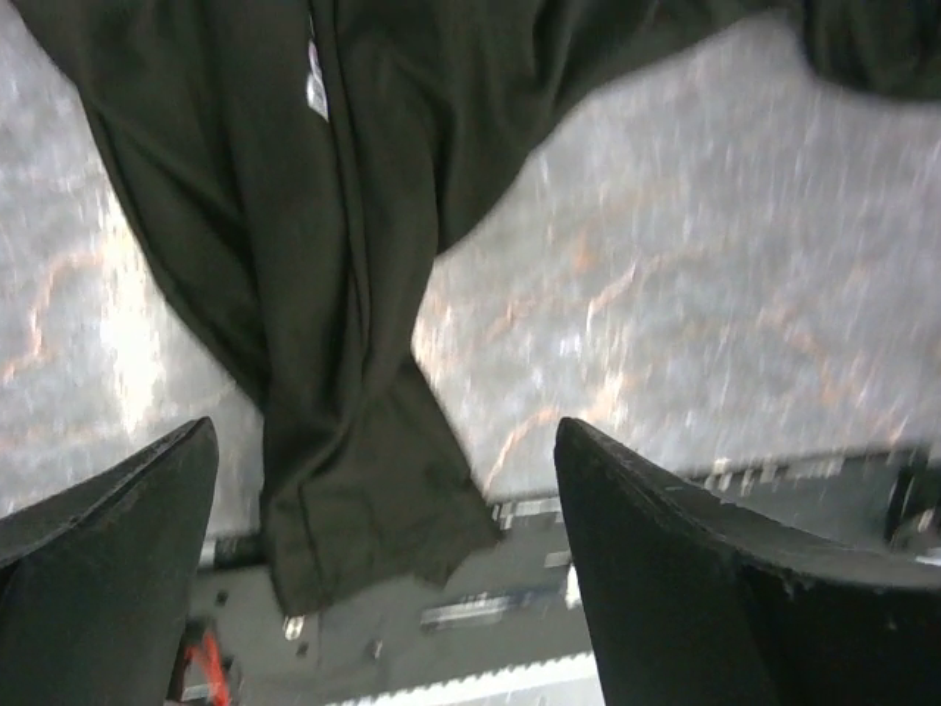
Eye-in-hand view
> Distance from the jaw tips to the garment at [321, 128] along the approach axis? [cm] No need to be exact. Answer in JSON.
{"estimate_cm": 15}
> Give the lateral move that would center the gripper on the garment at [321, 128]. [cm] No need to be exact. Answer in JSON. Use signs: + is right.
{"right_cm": -3}
